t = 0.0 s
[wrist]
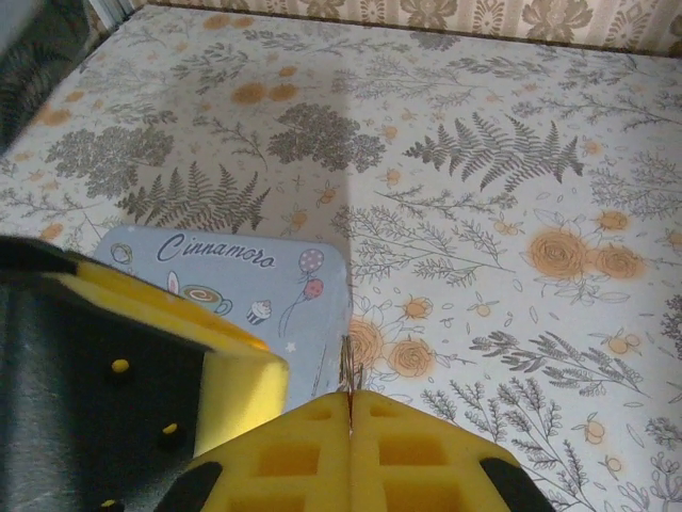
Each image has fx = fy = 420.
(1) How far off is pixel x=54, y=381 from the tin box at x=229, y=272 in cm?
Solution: approximately 19 cm
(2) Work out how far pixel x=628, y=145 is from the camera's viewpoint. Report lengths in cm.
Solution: approximately 37 cm
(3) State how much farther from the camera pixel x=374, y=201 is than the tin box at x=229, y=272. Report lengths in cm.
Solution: approximately 11 cm
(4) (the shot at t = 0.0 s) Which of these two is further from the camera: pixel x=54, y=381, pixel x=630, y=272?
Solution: pixel x=630, y=272
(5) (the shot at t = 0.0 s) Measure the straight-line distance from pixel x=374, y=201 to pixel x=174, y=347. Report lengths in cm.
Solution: approximately 31 cm
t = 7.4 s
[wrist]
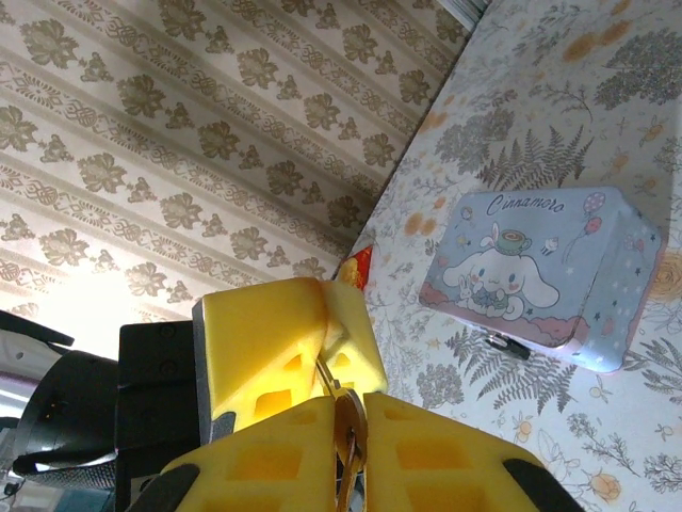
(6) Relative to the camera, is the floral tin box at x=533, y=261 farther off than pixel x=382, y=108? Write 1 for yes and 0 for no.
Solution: 0
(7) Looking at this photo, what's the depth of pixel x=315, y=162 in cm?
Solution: approximately 80 cm
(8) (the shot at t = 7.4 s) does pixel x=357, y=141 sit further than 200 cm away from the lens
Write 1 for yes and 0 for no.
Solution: 0
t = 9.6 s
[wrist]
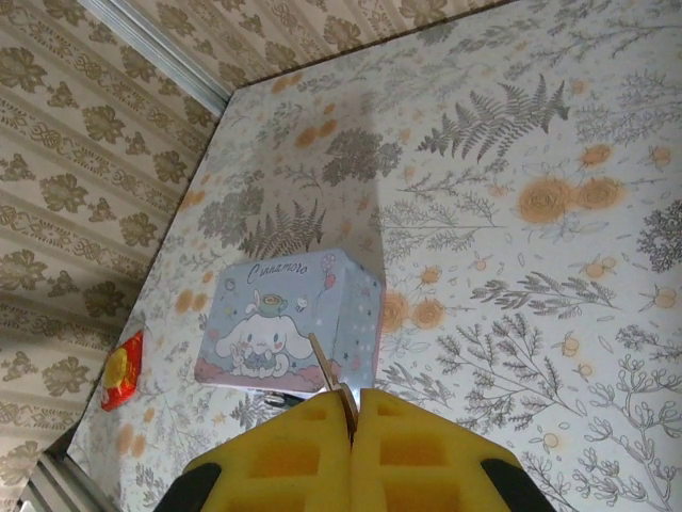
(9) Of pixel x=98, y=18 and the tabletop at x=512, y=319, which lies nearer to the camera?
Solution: the tabletop at x=512, y=319
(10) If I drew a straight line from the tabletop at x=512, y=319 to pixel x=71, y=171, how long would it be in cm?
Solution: approximately 73 cm
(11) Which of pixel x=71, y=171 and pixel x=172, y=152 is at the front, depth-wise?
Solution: pixel x=71, y=171
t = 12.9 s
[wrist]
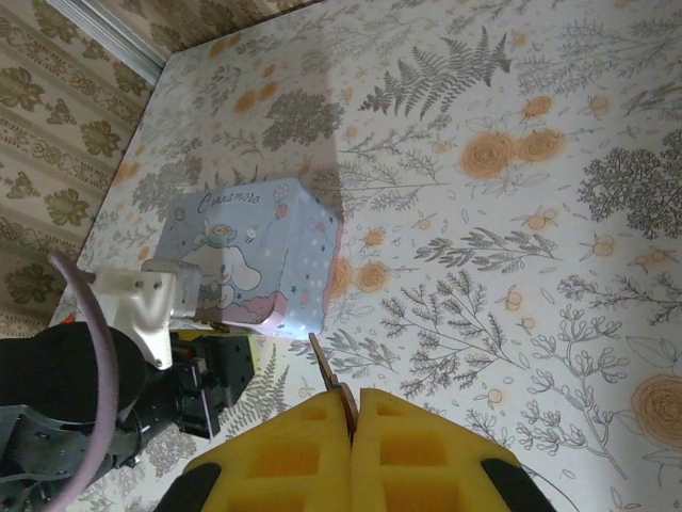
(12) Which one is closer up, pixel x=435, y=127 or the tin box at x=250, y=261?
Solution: the tin box at x=250, y=261
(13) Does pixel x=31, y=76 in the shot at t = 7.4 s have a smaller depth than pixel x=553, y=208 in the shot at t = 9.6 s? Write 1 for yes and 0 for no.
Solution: 0
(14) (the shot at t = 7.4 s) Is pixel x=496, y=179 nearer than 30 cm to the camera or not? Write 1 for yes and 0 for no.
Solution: 0
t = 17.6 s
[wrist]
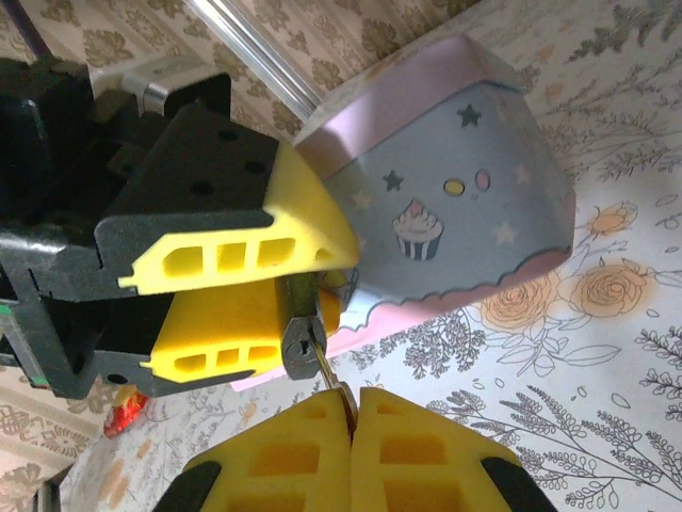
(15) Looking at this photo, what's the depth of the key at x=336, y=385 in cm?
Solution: approximately 9 cm
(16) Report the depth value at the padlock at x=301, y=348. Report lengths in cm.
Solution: approximately 12 cm
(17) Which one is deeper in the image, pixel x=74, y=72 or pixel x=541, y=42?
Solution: pixel x=541, y=42
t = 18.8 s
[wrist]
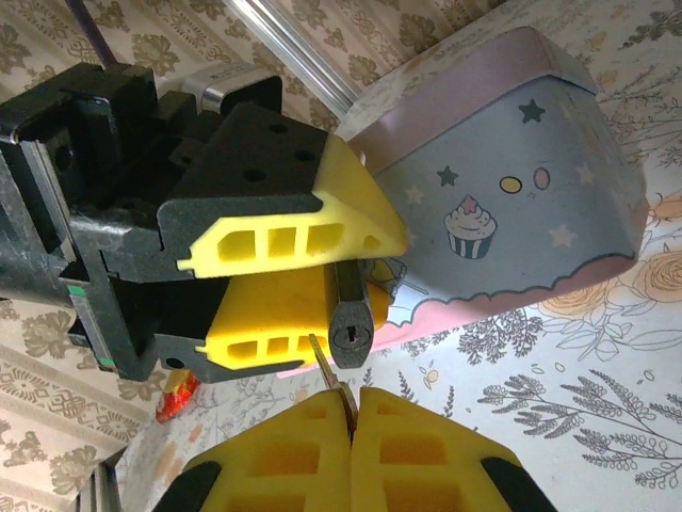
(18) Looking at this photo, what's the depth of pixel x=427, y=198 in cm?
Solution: approximately 14 cm
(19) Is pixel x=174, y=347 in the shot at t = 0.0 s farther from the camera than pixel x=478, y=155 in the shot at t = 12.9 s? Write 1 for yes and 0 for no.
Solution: 0
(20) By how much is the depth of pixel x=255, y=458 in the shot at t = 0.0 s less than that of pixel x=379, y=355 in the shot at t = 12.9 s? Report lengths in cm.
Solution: 27 cm
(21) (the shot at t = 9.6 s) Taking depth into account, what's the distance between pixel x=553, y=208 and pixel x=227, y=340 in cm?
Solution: approximately 33 cm
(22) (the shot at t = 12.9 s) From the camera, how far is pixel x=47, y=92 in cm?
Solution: approximately 69 cm
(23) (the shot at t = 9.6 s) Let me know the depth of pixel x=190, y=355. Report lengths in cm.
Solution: approximately 56 cm
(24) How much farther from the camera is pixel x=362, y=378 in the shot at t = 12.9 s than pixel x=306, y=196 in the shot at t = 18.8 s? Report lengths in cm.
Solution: 23 cm
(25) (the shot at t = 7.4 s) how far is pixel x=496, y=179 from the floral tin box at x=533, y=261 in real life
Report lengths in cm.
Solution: approximately 22 cm
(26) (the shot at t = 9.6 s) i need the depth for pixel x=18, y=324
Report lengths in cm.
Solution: approximately 65 cm
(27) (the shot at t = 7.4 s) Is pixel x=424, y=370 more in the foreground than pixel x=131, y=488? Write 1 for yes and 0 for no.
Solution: 0
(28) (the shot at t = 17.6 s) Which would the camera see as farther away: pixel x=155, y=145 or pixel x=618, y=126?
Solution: pixel x=618, y=126
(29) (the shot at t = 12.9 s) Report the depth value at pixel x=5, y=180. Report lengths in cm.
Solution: approximately 65 cm
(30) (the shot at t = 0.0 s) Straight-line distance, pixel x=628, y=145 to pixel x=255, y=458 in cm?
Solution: approximately 42 cm
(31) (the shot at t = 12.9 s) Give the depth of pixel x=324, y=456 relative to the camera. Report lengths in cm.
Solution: approximately 7 cm
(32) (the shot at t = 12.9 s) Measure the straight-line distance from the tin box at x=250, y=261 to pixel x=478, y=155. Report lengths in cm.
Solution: approximately 21 cm
